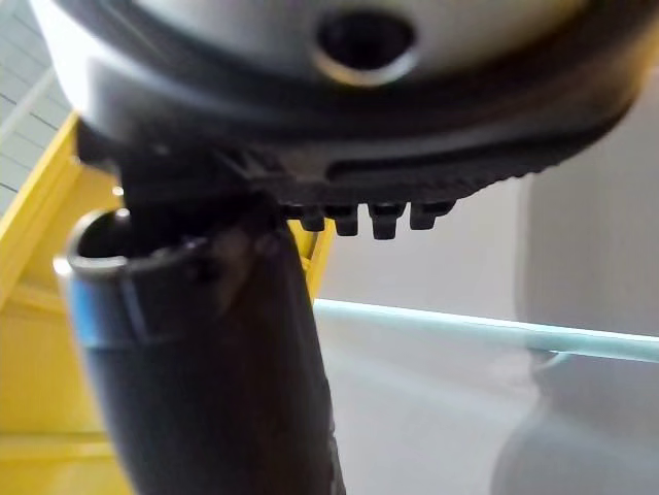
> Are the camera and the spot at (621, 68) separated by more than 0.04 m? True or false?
true
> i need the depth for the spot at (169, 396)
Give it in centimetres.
5.3 cm
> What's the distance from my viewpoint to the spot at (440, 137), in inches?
2.7 in
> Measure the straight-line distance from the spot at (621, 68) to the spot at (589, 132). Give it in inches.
0.5 in
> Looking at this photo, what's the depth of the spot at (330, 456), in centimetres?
8.6 cm
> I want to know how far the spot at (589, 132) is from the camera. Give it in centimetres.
7.3 cm
